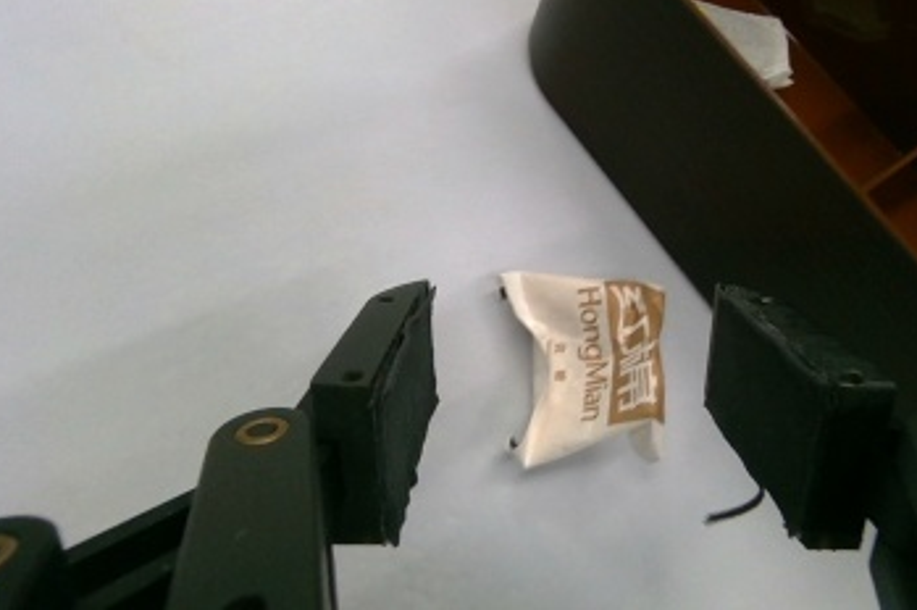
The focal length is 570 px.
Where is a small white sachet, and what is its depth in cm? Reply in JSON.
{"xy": [592, 366], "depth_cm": 14.7}
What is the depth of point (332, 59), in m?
0.18
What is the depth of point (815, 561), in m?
0.15
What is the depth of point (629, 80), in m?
0.16
